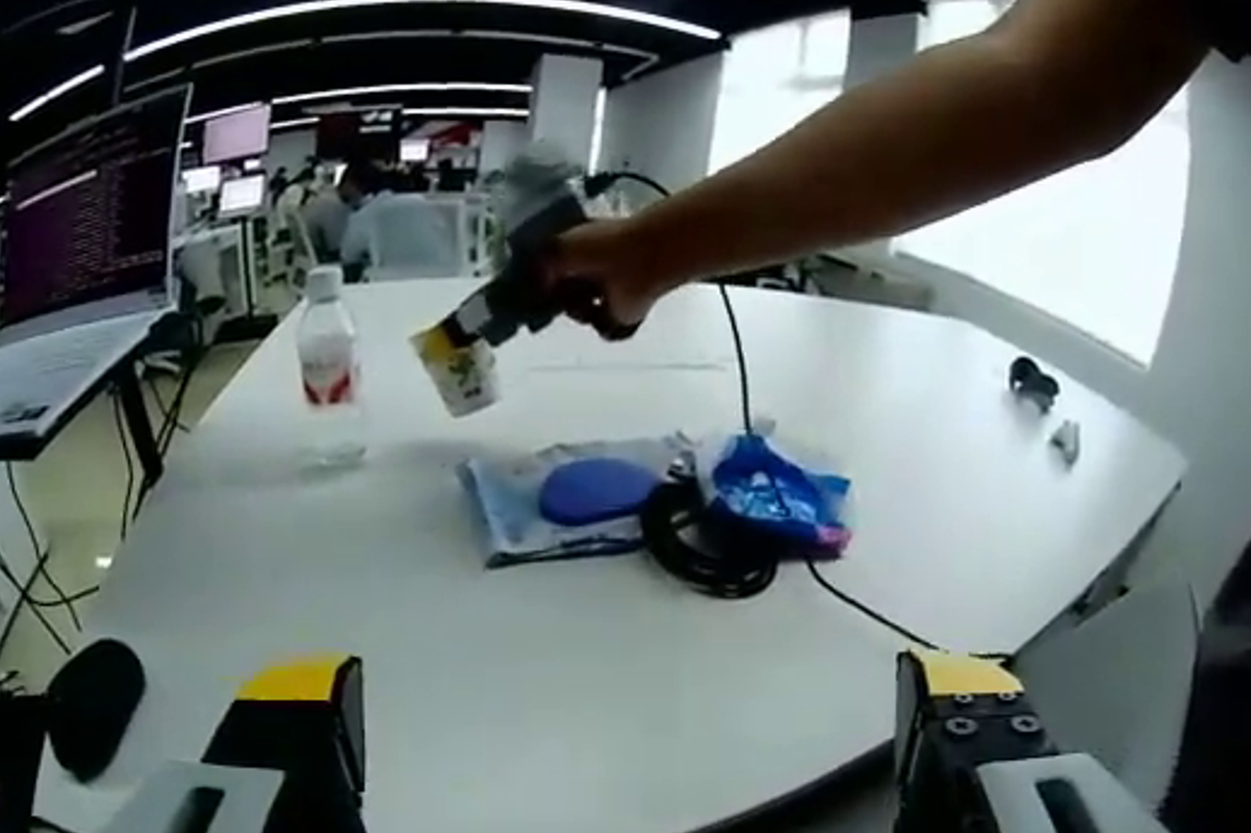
Edge to edge, the paper cup located at column 462, row 375 spans 2.2 in.
The distance from the camera to the plastic bottle located at column 324, row 334 comes out to 14.5 in.
